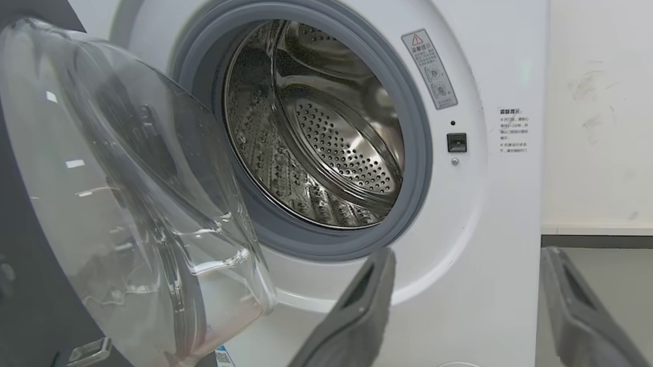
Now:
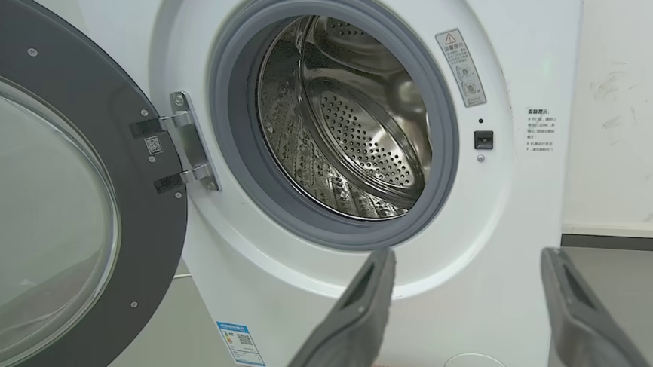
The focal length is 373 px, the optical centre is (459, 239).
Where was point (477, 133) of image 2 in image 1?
[450, 136]
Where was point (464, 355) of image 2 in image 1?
[449, 363]
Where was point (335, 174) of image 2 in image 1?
[314, 183]
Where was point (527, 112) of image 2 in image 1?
[499, 113]
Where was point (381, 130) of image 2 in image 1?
[358, 137]
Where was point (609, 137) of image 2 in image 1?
[590, 137]
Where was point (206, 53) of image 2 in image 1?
[167, 63]
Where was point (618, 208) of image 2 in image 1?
[602, 207]
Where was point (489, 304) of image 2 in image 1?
[472, 311]
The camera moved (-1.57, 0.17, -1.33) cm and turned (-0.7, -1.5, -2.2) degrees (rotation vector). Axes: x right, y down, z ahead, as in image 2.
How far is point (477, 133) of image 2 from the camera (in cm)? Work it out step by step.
Same point in image 1: (450, 136)
Lens distortion: small
Corrected for the turn = (450, 136) rotated by (0.7, 1.5, 2.2) degrees = (464, 131)
Disparity in x = 464 − 477 = -13 px
Pixels from centre = 464 − 459 = 5 px
Depth = (focal length × move right − pixels from centre × move ahead) ÷ disparity = (373 × (-1.57) − 5 × (-1.33)) ÷ (-13) = (-585.61 − (-6.65)) ÷ (-13) = -578.96 ÷ (-13) = 44.5 cm
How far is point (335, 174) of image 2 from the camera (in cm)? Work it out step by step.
Same point in image 1: (314, 183)
Lens distortion: small
Corrected for the turn = (314, 183) rotated by (0.7, 1.5, 2.2) degrees = (327, 174)
Disparity in x = 327 − 335 = -8 px, too small to triangulate
Estimated depth ≈ 90.1 cm
